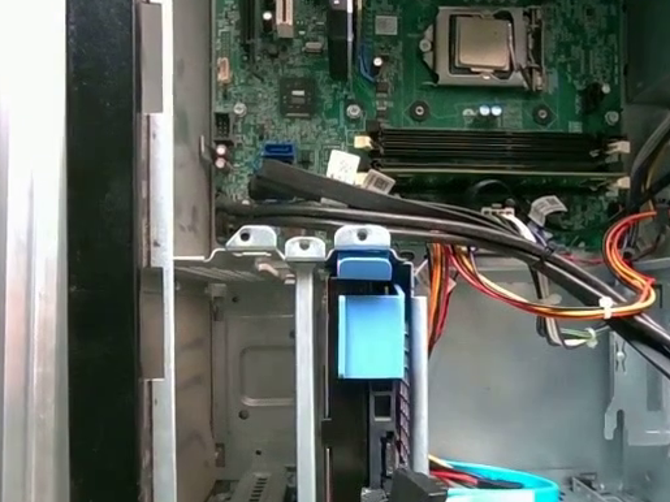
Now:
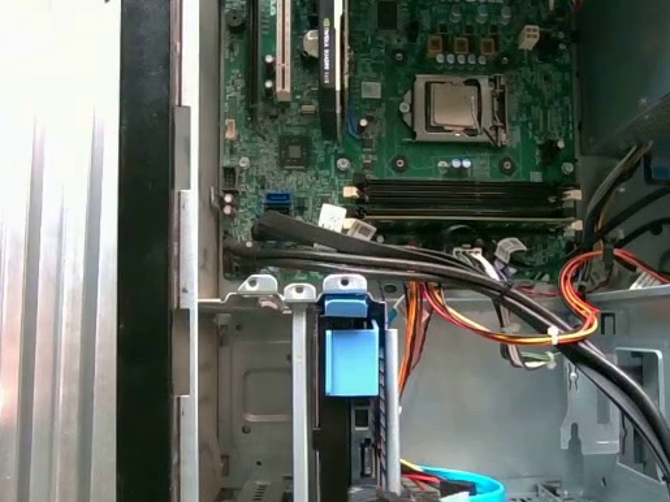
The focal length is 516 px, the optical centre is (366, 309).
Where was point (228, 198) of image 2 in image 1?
[221, 149]
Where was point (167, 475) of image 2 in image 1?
[134, 480]
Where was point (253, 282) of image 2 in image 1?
[245, 236]
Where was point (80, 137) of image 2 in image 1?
[51, 81]
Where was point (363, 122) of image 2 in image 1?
[377, 62]
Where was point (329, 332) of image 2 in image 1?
[343, 298]
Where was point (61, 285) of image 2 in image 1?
[33, 251]
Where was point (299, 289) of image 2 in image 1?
[305, 244]
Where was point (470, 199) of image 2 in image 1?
[500, 152]
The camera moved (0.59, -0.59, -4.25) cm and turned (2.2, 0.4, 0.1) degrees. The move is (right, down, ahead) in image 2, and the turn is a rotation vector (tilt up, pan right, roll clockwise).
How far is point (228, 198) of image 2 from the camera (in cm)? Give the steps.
Same point in image 1: (221, 149)
Lens distortion: small
With the camera's turn undone = (221, 149) rotated by (-2.2, -0.4, -0.1) degrees = (218, 170)
Parallax in y = 170 - 198 = -28 px
Pixels from centre = 170 - 309 = -139 px
Depth = (focal length * move down - pixels from centre * move ahead) / parallax = (516 * (-0.59) - (-139) * (-4.25)) / (-28) = (-304.44 - 590.75) / (-28) = -895.19 / (-28) = 32.0 cm
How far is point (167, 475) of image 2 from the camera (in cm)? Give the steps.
Same point in image 1: (134, 480)
Lens distortion: small
With the camera's turn undone = (134, 480) rotated by (-2.2, -0.4, -0.1) degrees = (127, 503)
Parallax in x = 127 - 167 = -40 px
Pixels from centre = 127 - 366 = -239 px
Depth = (focal length * move right - pixels from centre * move ahead) / parallax = (516 * 0.59 - (-239) * (-4.25)) / (-40) = (304.44 - 1015.75) / (-40) = -711.31 / (-40) = 17.8 cm
